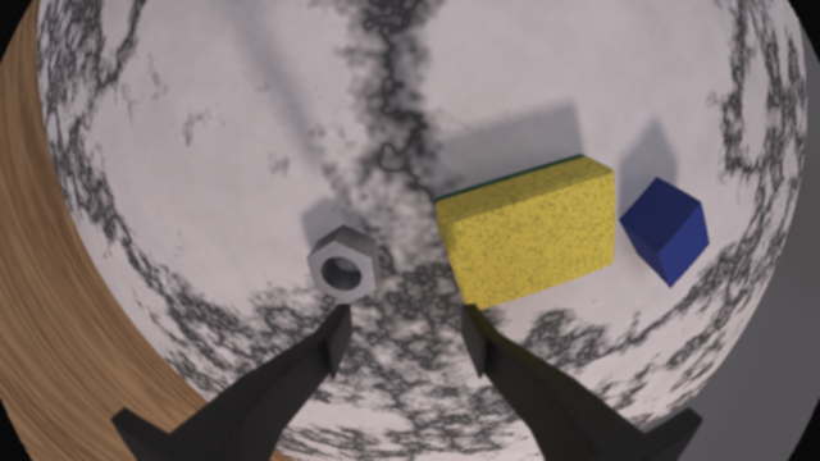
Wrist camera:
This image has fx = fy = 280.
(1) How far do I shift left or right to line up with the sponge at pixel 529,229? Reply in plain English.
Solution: That's 5.8 centimeters to the right.
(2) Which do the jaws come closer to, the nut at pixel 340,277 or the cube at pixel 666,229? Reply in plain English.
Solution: The nut.
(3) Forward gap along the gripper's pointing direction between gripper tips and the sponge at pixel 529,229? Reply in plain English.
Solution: 0.9 centimeters from the fingertips.
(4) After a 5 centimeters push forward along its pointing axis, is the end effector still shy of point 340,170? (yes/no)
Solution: No.
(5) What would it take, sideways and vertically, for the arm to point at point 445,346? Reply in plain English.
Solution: Shift 3.1 centimeters to the right and 6.5 centimeters down.
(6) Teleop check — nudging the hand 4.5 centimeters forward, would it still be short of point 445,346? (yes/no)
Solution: Yes.
